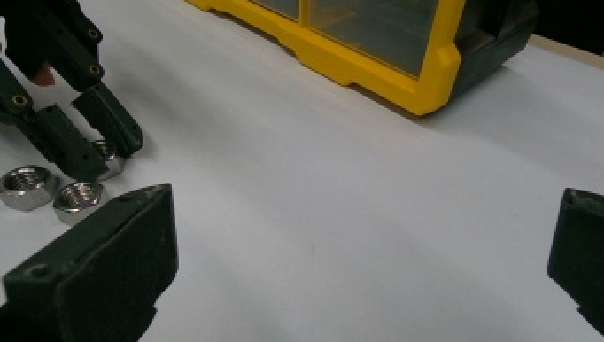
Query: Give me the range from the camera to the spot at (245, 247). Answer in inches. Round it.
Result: 7
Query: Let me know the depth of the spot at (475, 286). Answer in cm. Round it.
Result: 17
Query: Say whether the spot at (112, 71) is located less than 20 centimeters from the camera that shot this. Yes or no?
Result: No
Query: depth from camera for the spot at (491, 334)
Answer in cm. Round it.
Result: 16
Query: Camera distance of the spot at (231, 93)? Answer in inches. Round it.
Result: 11
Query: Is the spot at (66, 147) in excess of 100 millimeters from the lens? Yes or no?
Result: Yes
